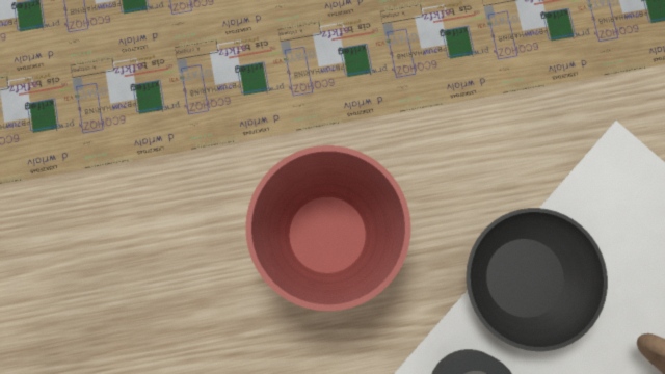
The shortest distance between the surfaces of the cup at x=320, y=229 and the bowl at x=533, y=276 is 5.1 cm.
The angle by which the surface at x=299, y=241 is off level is 0°.
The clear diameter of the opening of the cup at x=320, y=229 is 7.9 cm.
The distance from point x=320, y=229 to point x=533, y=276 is 14.0 cm.
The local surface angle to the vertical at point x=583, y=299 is 36°.
